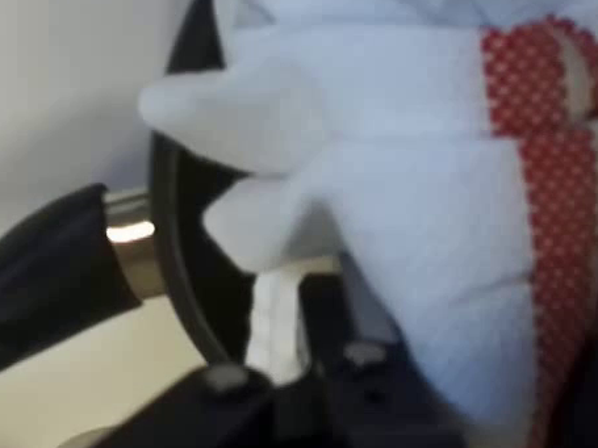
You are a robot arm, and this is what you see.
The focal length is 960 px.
Operator: Need the camera-distance difference: the point at column 178, row 344 minus the point at column 121, row 294. Use a full sentence.
Robot: The distance from the camera to the point at column 178, row 344 exceeds that to the point at column 121, row 294 by 11.4 cm.
Operator: Estimate how far from the lens the point at column 490, row 388 is. Use a full sentence.
Robot: Seen from the camera, the point at column 490, row 388 lies at a depth of 13.9 cm.
Operator: Give the 3D distance separating the point at column 409, row 343 and the point at column 490, row 388. Use a full sentence.
Robot: The distance from the point at column 409, row 343 to the point at column 490, row 388 is 1.3 cm.
Operator: What is the distance between the camera and the point at column 561, row 113? Use a full sentence.
Robot: The point at column 561, row 113 sits 13.4 cm from the camera.
Operator: In this image, is the point at column 409, row 343 over 7 cm away from the camera? True or false?
Robot: true
Operator: Estimate the distance from the camera to the point at column 387, row 403. Use a full sentence.
Robot: In this image, the depth of the point at column 387, row 403 is roughly 11.8 cm.
